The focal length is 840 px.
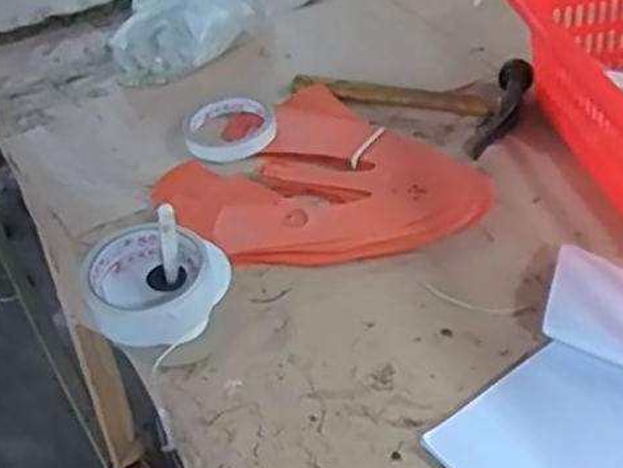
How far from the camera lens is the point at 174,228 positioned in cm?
58.5

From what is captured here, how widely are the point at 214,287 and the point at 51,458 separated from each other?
3.120 feet

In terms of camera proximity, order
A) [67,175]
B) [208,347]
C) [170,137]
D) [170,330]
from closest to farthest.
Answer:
[170,330], [208,347], [67,175], [170,137]

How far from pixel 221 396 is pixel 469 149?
1.176 feet

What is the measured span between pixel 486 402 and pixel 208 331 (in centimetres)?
20.9

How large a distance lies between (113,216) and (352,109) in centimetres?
27.3

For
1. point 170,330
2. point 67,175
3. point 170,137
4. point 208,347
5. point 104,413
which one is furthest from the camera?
point 104,413

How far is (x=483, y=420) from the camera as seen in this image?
22.17 inches

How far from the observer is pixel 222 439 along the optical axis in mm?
560

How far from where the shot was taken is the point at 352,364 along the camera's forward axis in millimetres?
613

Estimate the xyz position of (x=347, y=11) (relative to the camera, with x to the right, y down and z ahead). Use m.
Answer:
(0.042, -0.263, 1.013)

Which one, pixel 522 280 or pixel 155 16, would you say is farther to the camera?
pixel 155 16

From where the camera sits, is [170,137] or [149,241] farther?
[170,137]

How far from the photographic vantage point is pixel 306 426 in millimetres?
571

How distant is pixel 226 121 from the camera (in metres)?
0.843

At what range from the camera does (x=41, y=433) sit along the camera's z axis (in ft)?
4.697

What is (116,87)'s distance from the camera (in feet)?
2.957

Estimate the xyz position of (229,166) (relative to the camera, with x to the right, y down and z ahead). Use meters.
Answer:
(-0.076, -0.062, 0.779)

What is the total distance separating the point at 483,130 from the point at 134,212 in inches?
13.19

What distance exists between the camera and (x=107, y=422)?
104.9 centimetres

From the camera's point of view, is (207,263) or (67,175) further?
(67,175)

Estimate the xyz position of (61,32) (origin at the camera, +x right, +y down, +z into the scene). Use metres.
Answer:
(-0.289, -0.233, 0.971)

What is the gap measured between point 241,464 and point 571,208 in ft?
1.220
